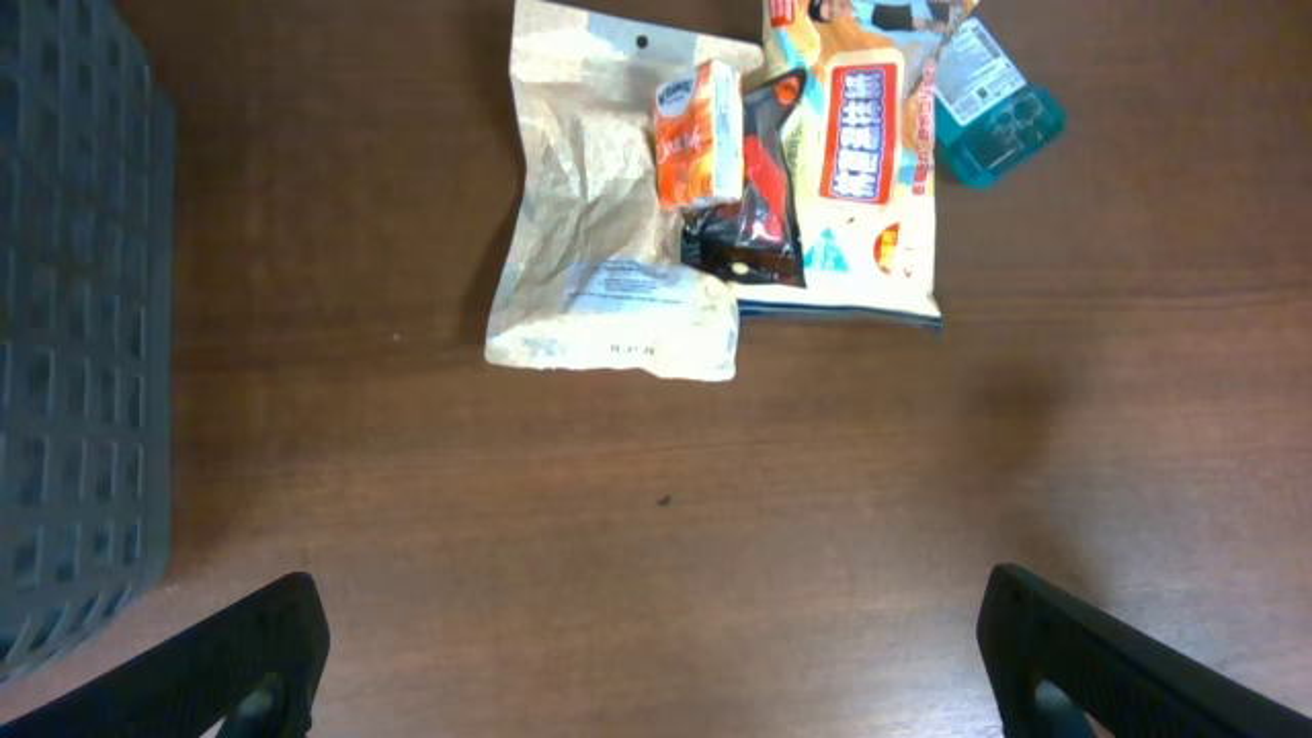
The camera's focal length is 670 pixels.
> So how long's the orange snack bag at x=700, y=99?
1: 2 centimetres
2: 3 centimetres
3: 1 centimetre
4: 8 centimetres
4
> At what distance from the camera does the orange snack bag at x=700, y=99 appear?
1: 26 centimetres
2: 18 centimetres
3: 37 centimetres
3
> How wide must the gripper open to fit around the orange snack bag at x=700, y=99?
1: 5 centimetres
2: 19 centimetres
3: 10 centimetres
1
